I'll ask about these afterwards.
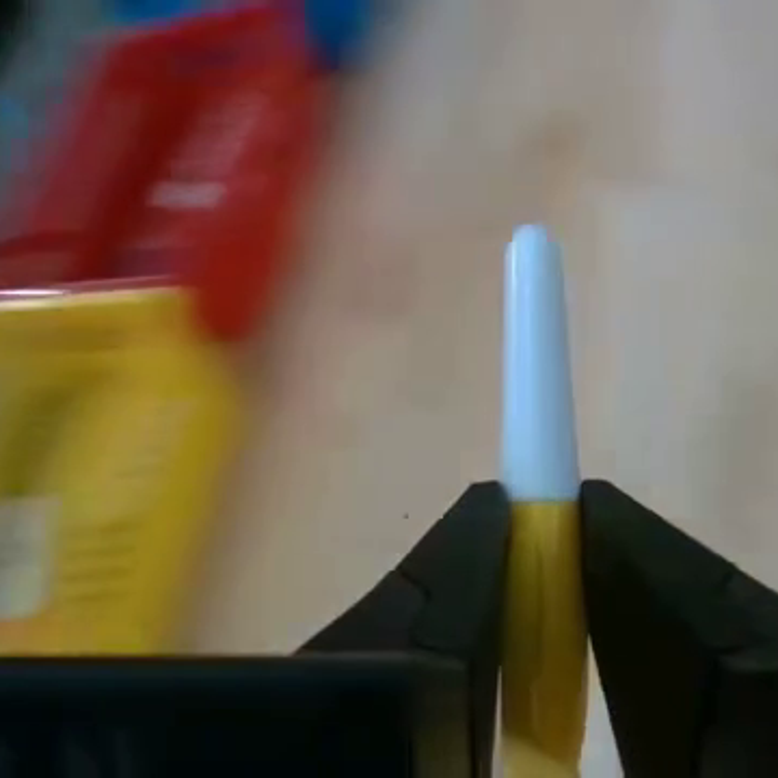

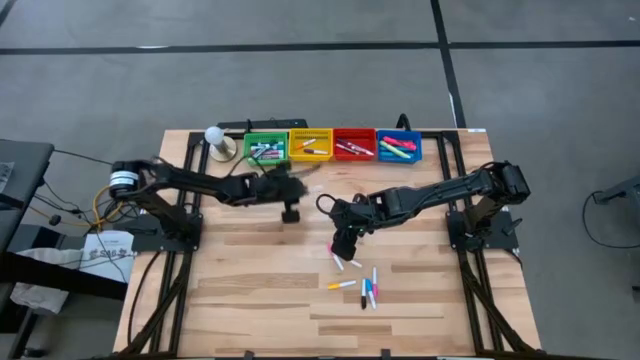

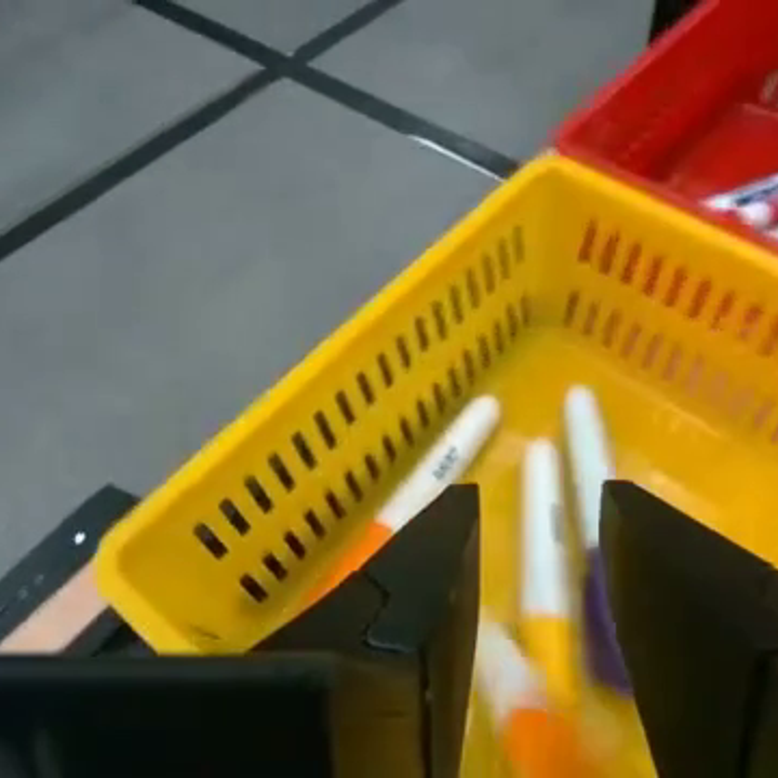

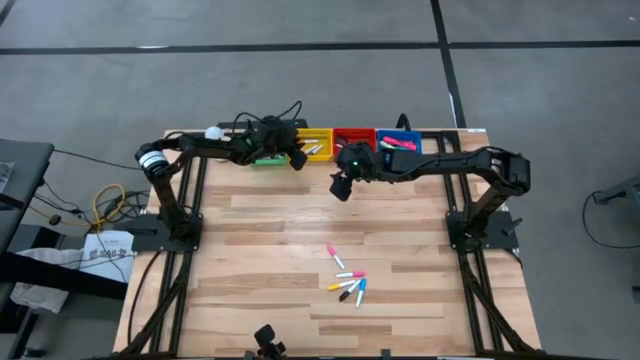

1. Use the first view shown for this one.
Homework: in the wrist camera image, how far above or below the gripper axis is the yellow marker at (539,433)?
15 millimetres up
